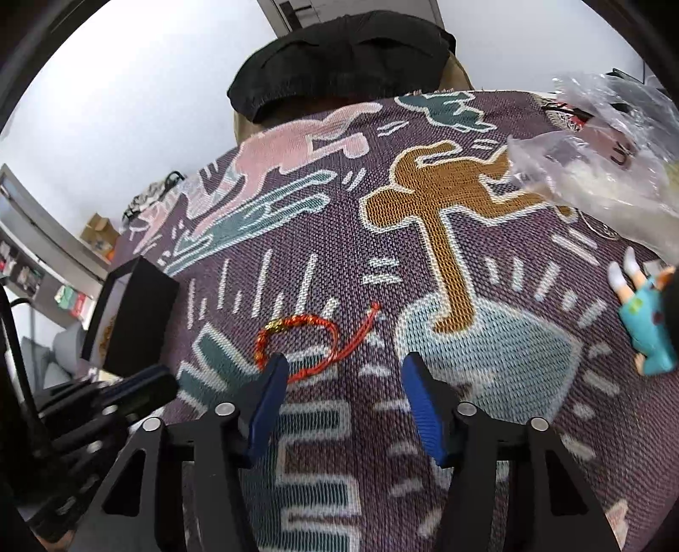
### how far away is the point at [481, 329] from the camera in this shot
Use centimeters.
~13.0cm

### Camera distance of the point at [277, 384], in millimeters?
~100mm

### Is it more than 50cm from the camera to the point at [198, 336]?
No

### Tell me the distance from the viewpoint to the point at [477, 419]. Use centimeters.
~6.8cm

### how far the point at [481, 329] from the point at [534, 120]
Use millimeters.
~278mm

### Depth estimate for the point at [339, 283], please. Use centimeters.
~17.6cm

